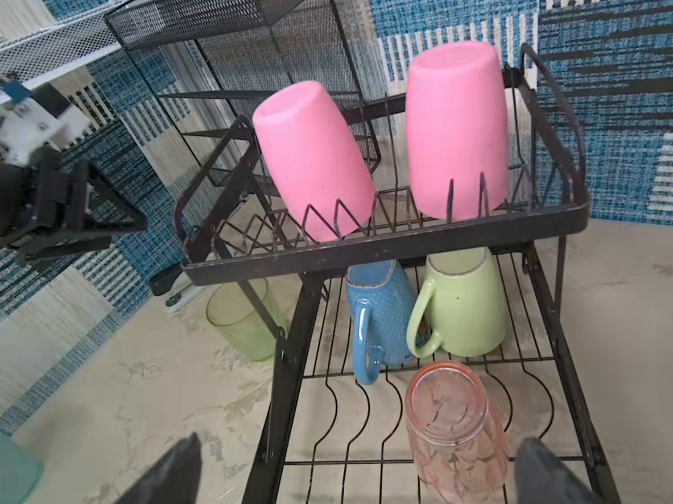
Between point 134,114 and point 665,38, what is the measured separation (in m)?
0.800

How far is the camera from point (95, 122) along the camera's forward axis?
68.4 cm

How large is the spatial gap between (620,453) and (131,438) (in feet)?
1.802

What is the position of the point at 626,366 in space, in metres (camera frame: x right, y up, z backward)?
(0.291, -0.107, -0.369)

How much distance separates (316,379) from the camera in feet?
1.508

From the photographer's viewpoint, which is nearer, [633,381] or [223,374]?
[633,381]

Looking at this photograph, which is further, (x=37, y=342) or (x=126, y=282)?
(x=126, y=282)

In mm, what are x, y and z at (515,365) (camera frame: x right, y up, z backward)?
(189, -111, -395)

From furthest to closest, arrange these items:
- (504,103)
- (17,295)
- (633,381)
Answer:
(17,295), (633,381), (504,103)

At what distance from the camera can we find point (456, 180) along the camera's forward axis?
0.274 meters

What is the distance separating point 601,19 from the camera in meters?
0.398

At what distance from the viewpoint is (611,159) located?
47.9cm

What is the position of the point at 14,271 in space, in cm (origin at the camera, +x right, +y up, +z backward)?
(-50.0, -2.8, -62.7)

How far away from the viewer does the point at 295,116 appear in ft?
0.899

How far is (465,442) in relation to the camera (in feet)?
0.900

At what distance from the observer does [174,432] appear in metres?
0.499

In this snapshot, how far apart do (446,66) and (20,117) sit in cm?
37.4

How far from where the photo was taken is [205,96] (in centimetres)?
58.8

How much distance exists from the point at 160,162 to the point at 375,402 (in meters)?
0.622

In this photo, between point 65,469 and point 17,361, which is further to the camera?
point 17,361

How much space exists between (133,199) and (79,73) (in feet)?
0.689

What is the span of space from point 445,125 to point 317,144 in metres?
0.092

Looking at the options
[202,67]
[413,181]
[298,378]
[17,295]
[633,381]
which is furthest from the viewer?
[202,67]
